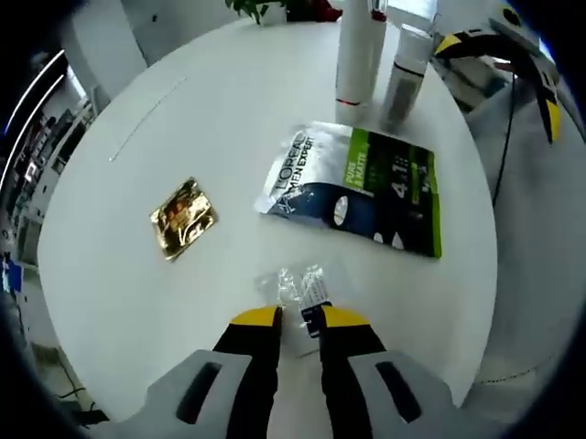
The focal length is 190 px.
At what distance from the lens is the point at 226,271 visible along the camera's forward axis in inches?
5.47

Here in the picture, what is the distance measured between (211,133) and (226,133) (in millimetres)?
24

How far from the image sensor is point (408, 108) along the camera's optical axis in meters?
0.146

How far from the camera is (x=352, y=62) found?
11.9cm

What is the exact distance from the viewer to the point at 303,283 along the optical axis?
132mm

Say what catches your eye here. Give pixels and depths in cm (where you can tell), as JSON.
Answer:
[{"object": "round white counter", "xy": [229, 101], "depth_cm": 22.9}, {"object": "crumpled clear wrapper", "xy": [295, 288]}, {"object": "green-and-dark sachet pack", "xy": [357, 187], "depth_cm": 15.4}, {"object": "small gold foil sachet", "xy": [181, 217], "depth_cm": 15.9}]

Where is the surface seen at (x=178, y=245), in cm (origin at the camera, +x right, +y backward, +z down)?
(-10.6, -14.9, 2.4)

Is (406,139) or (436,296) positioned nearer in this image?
(436,296)

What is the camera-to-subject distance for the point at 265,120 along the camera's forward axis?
0.202m

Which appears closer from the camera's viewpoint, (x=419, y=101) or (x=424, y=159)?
(x=424, y=159)

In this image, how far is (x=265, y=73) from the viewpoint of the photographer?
0.260 m

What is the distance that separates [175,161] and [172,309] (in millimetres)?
163

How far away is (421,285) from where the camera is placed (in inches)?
4.84

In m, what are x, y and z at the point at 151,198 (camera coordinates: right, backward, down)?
(-0.164, -0.173, -0.024)

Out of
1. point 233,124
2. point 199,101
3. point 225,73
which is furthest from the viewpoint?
point 225,73

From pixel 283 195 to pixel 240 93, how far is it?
19.8 cm

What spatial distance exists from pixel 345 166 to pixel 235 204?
101 millimetres

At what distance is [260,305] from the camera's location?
128mm
